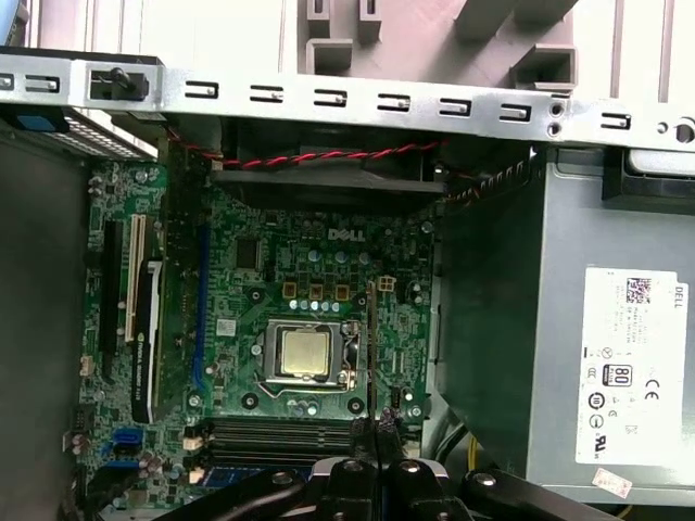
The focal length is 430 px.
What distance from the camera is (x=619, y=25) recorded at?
328 mm

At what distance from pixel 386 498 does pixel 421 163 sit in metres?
0.117

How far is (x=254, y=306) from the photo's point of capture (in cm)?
30.3

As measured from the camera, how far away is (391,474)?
11.0 cm

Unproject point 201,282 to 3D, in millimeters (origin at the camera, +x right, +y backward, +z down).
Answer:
(-98, -289, 12)

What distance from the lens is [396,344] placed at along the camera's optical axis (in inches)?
12.11

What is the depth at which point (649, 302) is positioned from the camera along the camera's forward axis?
169 millimetres

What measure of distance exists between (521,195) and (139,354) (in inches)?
8.22

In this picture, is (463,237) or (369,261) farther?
(369,261)

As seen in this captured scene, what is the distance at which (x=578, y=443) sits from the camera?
0.552ft

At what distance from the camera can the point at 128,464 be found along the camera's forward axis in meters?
0.296

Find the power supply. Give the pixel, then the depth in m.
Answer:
[500, 325], 0.205 m

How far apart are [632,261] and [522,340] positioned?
0.173ft

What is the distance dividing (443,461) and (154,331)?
0.215 metres

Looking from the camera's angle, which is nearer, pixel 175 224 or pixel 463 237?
pixel 175 224

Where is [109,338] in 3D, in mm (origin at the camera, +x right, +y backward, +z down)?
(-164, -292, 50)

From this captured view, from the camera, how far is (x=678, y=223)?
170 millimetres

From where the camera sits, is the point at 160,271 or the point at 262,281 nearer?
the point at 160,271
